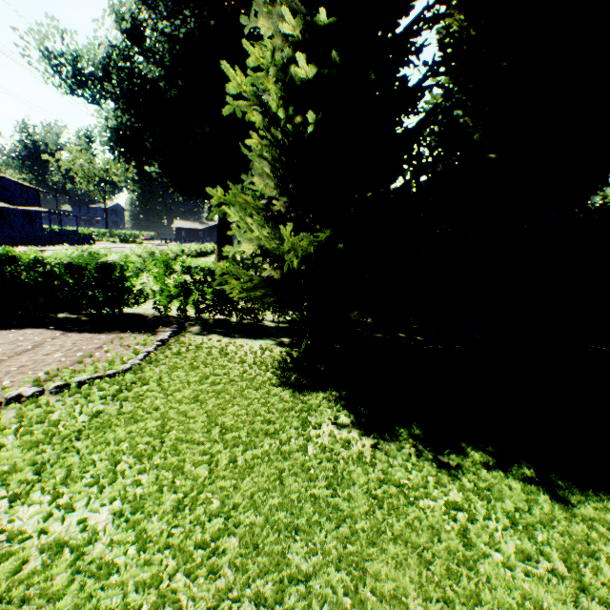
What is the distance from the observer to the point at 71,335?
23.8 ft

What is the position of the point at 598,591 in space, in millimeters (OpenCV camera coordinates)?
(2284, 2232, 2377)

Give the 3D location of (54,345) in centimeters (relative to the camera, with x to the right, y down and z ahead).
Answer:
(-542, 88, 660)

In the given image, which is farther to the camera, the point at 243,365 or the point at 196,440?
the point at 243,365

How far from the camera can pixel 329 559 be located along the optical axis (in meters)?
2.48

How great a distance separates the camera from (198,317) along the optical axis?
9570 millimetres

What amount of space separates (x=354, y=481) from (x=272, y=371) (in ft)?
9.53

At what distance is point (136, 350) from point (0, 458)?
3.18 metres

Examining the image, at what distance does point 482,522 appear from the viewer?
2.88 meters

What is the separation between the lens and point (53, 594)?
2.09m

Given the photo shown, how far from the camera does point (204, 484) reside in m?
3.14

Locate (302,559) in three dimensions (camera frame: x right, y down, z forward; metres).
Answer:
(-0.02, 2.08, 2.49)

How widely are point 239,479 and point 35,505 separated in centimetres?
184

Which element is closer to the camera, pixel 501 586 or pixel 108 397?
pixel 501 586

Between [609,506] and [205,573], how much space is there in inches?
159

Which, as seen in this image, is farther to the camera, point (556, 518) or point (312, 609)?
point (556, 518)

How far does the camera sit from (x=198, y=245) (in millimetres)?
36812

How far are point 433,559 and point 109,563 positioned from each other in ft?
8.48

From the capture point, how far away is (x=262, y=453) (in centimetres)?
362

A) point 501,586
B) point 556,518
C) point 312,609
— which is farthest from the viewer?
point 556,518

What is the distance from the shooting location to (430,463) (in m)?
3.72

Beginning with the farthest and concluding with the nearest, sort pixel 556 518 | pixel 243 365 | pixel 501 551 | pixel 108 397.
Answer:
pixel 243 365 → pixel 108 397 → pixel 556 518 → pixel 501 551

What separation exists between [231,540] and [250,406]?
203 cm
